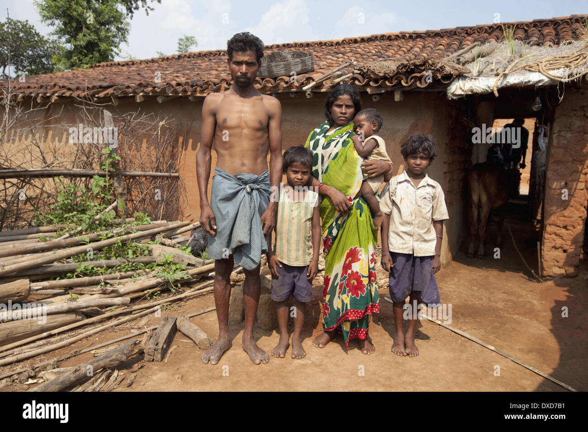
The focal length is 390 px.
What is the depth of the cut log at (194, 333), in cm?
328.1
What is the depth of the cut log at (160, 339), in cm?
303.5
